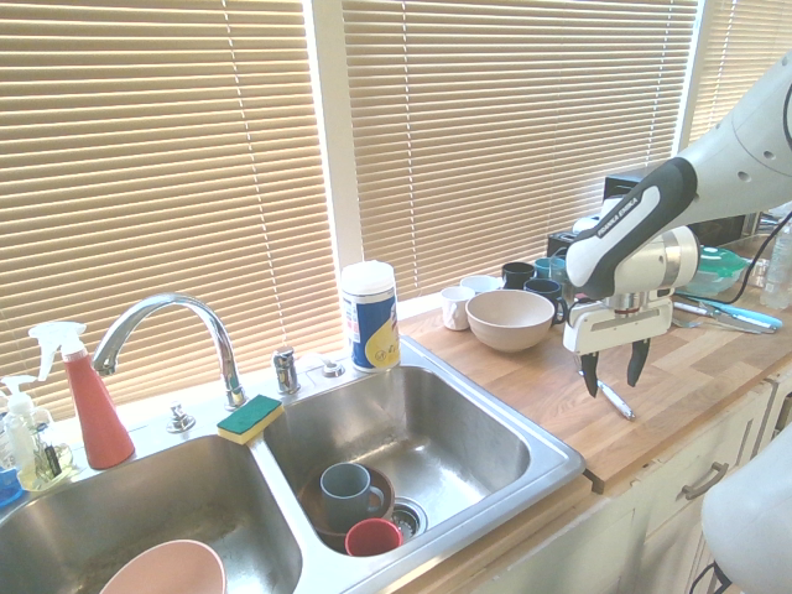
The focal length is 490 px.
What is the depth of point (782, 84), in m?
0.41
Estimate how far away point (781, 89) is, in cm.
41.1
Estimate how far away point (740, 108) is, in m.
0.46
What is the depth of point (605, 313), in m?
0.79
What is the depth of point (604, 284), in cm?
65.4
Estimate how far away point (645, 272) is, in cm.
65.6
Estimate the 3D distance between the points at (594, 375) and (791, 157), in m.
0.48
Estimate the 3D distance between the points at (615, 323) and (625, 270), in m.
0.19
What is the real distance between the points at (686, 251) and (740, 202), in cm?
17.6
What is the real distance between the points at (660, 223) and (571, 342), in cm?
30.2
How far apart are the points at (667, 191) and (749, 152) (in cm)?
7.9
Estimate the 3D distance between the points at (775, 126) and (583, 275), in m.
0.28
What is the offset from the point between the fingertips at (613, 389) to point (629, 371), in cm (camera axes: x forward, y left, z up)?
0.8, -3.3, 3.0
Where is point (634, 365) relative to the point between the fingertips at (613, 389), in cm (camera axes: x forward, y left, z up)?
-0.7, -3.4, 4.3
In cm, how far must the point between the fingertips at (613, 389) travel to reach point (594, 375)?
6.9
